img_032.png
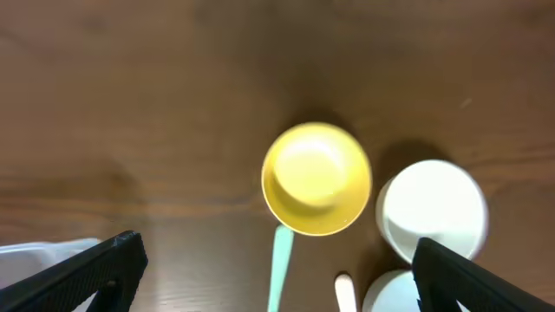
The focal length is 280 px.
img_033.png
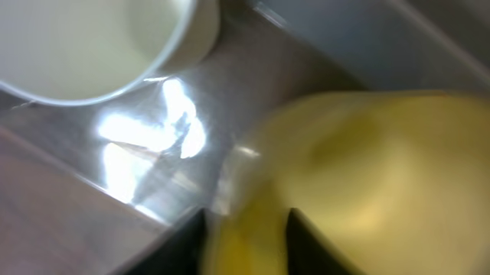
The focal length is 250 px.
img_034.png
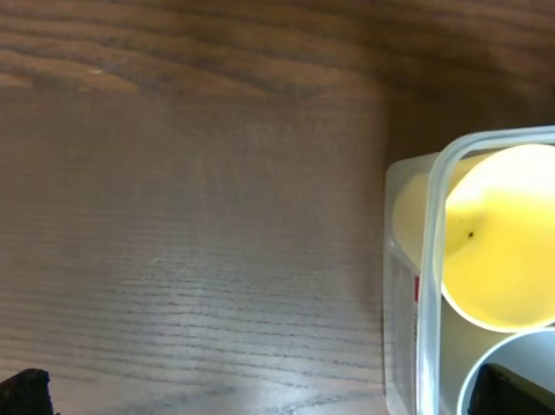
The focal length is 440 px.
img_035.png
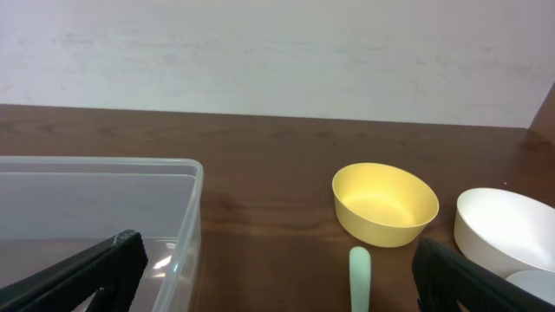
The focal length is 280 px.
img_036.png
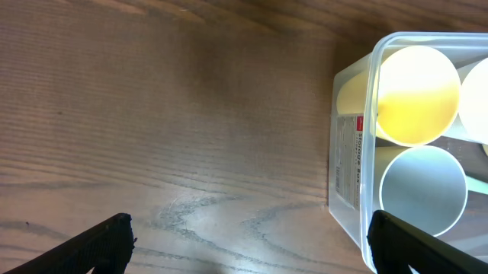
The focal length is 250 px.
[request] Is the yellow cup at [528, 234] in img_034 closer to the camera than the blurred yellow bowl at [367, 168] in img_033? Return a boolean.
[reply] false
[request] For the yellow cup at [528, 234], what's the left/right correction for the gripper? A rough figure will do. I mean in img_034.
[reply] 5in to the right
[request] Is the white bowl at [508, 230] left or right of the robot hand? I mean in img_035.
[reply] right
